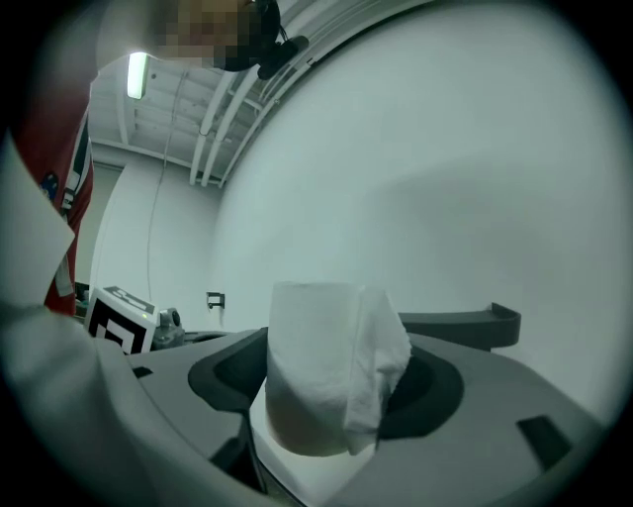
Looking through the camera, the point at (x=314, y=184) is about 40 centimetres away.
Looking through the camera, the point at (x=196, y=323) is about 156 centimetres away.
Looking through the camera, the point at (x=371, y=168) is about 27 centimetres away.
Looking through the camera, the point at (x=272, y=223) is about 54 centimetres away.
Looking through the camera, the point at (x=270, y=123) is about 102 centimetres away.
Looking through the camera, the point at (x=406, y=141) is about 22 centimetres away.
